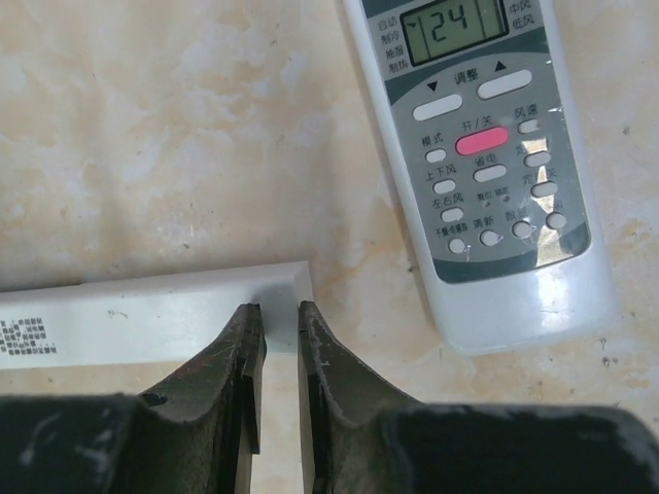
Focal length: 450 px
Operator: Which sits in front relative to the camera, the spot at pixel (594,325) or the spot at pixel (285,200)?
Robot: The spot at pixel (594,325)
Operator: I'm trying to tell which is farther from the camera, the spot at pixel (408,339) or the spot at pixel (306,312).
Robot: The spot at pixel (408,339)
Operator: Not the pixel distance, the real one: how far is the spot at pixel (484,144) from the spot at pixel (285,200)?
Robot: Roughly 7.0 centimeters
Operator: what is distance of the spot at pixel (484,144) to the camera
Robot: Roughly 13.4 centimeters
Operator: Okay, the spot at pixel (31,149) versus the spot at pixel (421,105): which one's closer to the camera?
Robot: The spot at pixel (421,105)
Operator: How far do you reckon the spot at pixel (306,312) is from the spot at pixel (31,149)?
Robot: Roughly 14.0 centimeters
